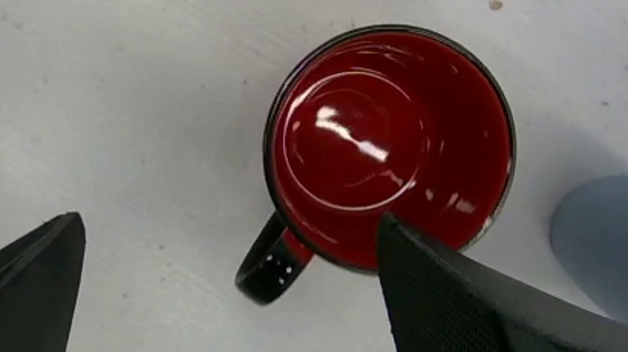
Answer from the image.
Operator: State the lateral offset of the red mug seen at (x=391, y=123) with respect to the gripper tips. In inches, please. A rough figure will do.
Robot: right 3 in
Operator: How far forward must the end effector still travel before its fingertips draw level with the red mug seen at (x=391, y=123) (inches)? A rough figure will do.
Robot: 4 in
